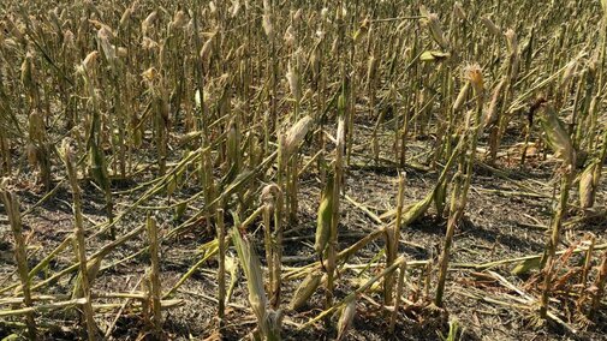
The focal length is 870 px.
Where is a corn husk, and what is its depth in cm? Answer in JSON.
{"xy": [251, 275], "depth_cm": 228.0}
